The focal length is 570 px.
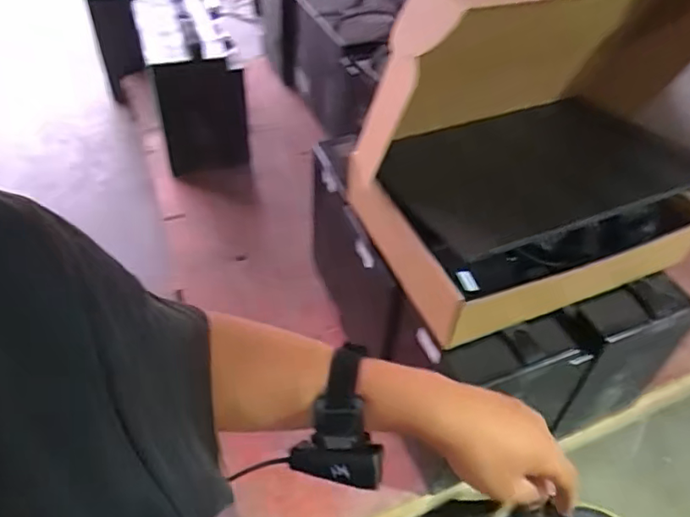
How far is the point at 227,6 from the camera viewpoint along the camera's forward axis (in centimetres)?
118.0

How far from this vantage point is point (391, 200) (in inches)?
24.03

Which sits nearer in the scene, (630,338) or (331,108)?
(630,338)

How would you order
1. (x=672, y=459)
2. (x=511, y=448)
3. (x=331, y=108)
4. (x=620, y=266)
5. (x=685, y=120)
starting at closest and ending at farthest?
(x=511, y=448) < (x=620, y=266) < (x=685, y=120) < (x=672, y=459) < (x=331, y=108)

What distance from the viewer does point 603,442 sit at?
922mm

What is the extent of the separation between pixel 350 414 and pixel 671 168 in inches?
17.94

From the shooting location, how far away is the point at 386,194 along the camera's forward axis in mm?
607

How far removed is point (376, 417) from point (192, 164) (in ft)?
2.606

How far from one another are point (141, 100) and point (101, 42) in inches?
4.67

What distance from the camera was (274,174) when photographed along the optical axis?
3.614 ft

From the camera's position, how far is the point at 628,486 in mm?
878

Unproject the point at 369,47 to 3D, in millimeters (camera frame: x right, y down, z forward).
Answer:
(42, -365, 955)

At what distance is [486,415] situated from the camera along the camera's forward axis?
42.3 cm

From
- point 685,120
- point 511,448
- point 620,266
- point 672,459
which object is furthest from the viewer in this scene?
point 672,459

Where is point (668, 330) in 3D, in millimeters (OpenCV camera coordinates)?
(390, 86, 677)

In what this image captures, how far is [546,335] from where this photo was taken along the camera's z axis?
0.636m

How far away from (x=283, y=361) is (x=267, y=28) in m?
1.018

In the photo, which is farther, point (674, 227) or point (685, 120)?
point (685, 120)

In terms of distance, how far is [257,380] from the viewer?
0.397m

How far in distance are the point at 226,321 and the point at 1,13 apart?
93.5cm

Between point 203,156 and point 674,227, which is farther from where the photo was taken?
point 203,156

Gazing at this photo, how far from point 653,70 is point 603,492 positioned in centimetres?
61.5

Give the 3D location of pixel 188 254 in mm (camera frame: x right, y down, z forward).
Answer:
(-262, -9, 960)
